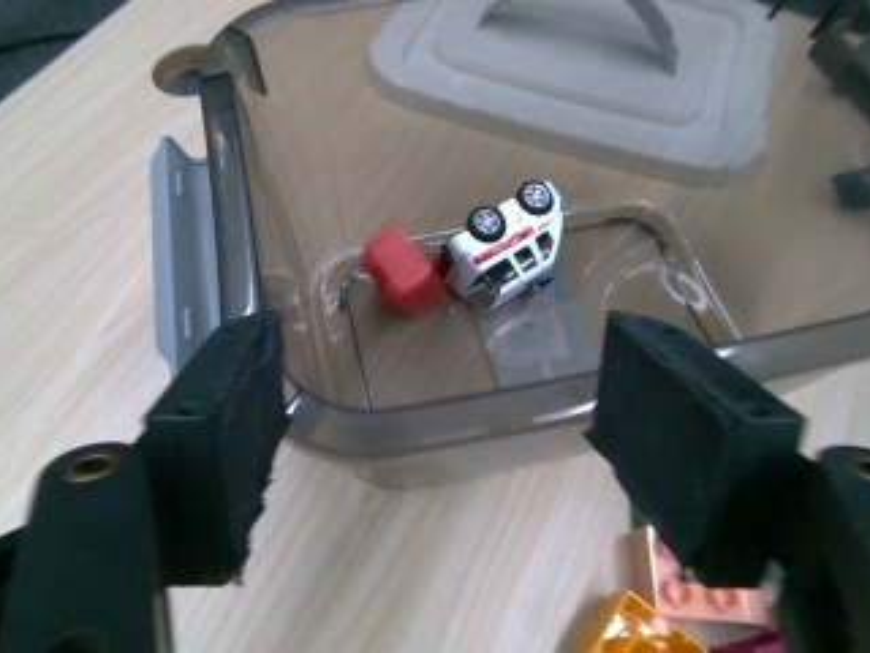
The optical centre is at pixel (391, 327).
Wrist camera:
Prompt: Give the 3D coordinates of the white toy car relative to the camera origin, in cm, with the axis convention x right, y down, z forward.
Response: (5.0, -3.4, 26.0)

